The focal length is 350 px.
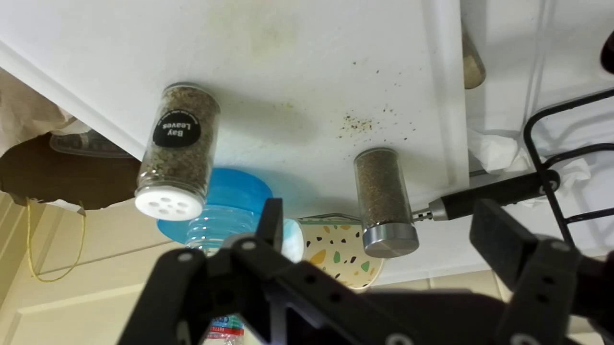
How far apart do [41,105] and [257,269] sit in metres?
0.446

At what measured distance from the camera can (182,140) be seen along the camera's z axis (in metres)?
0.218

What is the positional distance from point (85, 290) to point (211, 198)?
0.904 meters

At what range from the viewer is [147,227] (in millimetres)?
933

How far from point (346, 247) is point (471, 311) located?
28.5cm

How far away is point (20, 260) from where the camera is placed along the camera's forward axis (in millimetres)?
1210

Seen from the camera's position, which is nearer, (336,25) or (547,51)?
(336,25)

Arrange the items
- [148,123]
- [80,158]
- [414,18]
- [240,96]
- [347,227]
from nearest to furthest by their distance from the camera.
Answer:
[414,18] < [240,96] < [148,123] < [347,227] < [80,158]

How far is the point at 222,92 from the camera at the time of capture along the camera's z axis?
0.841 feet

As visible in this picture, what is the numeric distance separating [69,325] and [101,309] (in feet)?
0.449

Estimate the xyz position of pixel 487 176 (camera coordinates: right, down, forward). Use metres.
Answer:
(0.207, 0.002, 0.411)

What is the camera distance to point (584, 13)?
0.281m

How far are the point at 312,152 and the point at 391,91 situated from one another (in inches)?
3.65

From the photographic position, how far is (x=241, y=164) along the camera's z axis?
33.3cm

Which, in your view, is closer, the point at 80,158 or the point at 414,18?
the point at 414,18

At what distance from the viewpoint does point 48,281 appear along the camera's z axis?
1.027 metres

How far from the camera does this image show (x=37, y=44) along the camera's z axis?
22.1 centimetres

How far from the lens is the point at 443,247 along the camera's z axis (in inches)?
17.06

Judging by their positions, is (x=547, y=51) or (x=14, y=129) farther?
(x=14, y=129)

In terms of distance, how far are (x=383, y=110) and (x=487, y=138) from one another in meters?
0.151

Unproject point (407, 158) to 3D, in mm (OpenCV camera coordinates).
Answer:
(93, -15, 336)

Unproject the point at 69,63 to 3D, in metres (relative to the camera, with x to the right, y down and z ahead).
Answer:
(-0.160, -0.074, 0.233)

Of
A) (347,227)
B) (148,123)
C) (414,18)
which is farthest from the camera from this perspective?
(347,227)
